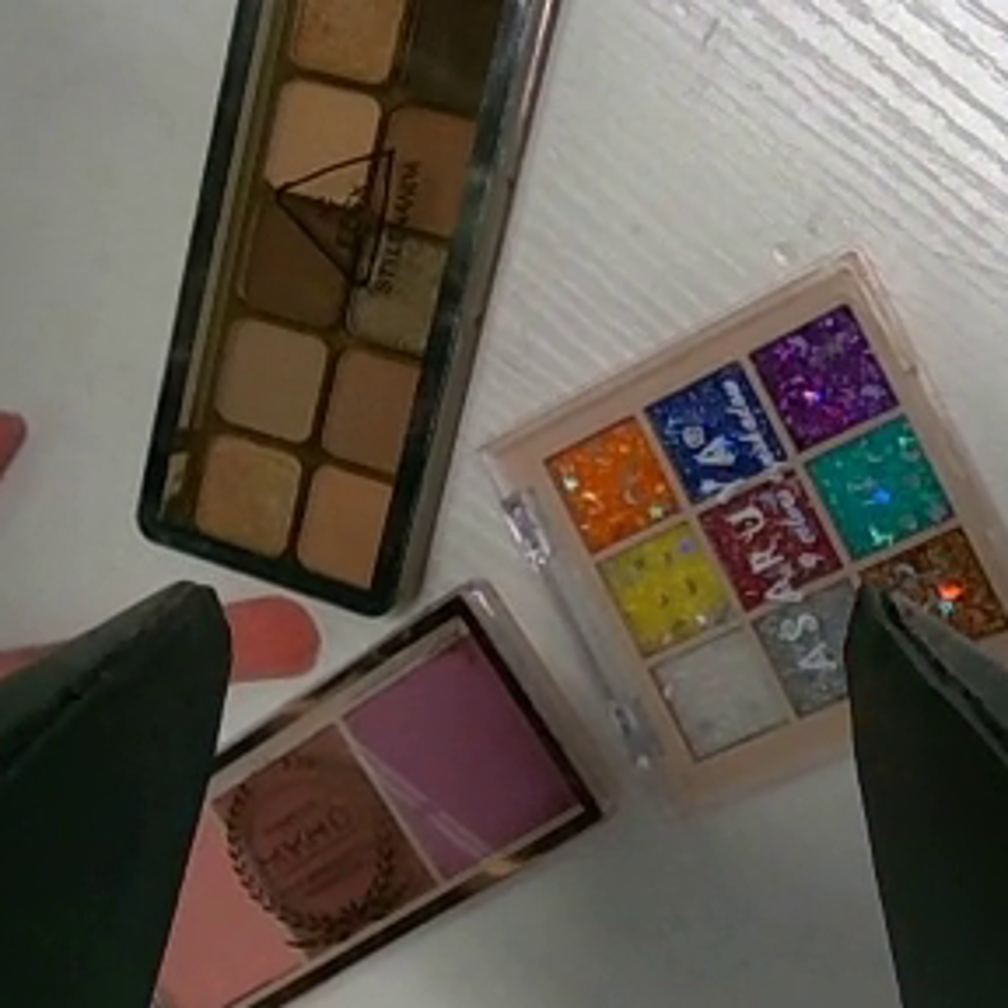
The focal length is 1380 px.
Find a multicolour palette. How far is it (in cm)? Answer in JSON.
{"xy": [757, 526], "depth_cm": 21.6}
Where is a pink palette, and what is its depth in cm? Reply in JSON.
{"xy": [362, 817], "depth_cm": 24.4}
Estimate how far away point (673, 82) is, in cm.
22.0
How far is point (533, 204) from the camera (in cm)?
22.8
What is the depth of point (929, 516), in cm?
21.2
